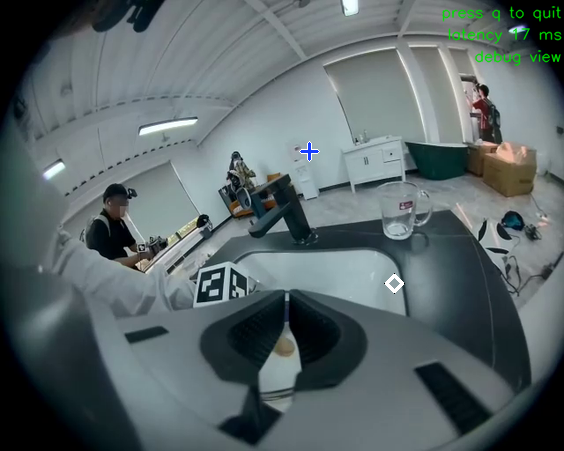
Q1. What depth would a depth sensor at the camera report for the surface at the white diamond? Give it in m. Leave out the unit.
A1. 0.19

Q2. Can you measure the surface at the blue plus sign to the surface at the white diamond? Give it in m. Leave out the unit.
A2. 2.86

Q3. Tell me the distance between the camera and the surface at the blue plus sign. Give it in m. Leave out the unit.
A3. 2.53

